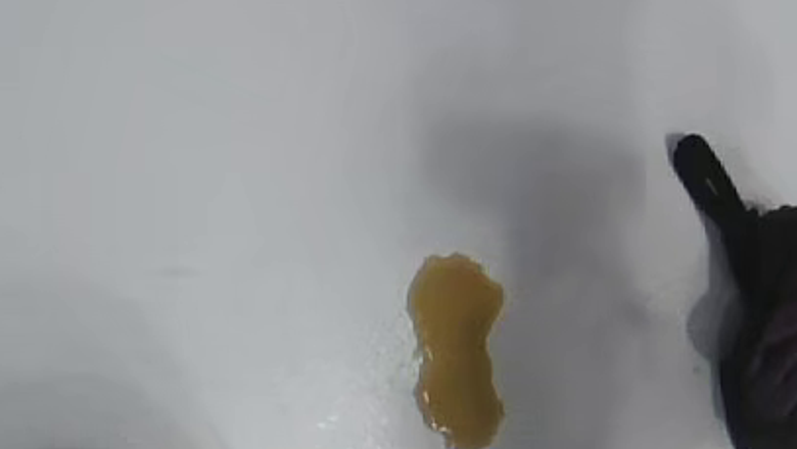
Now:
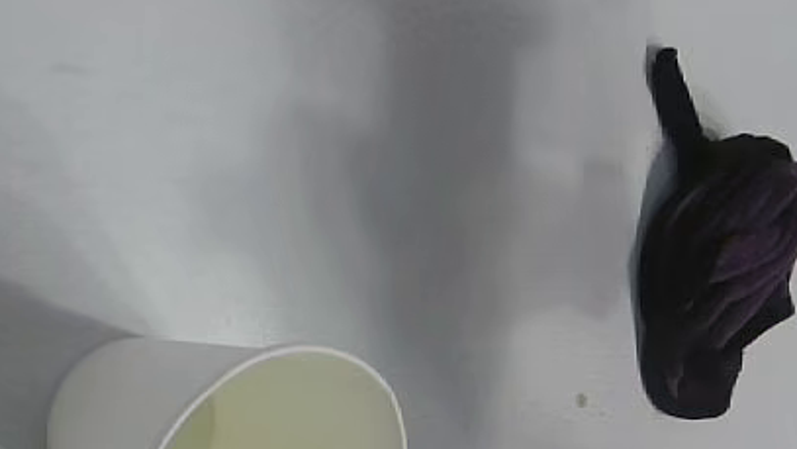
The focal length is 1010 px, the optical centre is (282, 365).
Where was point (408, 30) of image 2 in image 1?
[484, 204]
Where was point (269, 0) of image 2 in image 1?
[353, 187]
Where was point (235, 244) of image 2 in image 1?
[327, 411]
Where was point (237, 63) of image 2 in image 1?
[325, 245]
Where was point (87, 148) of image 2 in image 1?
[189, 331]
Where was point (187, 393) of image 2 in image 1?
out of view
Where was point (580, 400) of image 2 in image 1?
out of view
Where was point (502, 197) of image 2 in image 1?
[583, 353]
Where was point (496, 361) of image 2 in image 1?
out of view
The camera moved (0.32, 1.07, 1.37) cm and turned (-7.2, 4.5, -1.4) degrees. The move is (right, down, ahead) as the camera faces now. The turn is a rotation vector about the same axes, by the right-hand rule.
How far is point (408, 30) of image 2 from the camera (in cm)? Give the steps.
Same point in image 1: (484, 204)
Lens distortion: small
With the camera's turn undone = (484, 204) rotated by (7.2, -4.5, 1.4) degrees = (412, 78)
Parallax in y = 78 - 30 = 48 px
Pixels from centre = 78 - 365 = -287 px
Depth = (focal length * move down - pixels from centre * move ahead) / parallax = (1010 * 1.07 - (-287) * 1.37) / 48 = (1080.7 - (-393.19)) / 48 = 1473.89 / 48 = 30.7 cm
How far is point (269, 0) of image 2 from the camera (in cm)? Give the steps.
Same point in image 1: (353, 187)
Lens distortion: small
With the camera's turn undone = (353, 187) rotated by (7.2, -4.5, 1.4) degrees = (280, 54)
Parallax in y = 54 - 0 = 54 px
Pixels from centre = 54 - 365 = -311 px
Depth = (focal length * move down - pixels from centre * move ahead) / parallax = (1010 * 1.07 - (-311) * 1.37) / 54 = (1080.7 - (-426.07)) / 54 = 1506.77 / 54 = 27.9 cm
